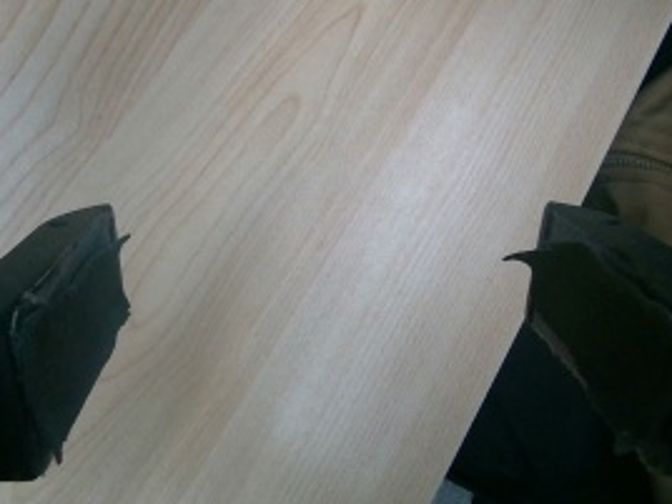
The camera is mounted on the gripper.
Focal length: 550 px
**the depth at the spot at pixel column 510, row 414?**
That's 12.7 inches.

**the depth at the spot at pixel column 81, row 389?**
That's 3.2 inches.

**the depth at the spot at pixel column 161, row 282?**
That's 7.5 inches.

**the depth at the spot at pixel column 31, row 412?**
That's 2.7 inches.

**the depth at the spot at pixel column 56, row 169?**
That's 7.2 inches.

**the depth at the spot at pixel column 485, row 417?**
That's 12.6 inches.

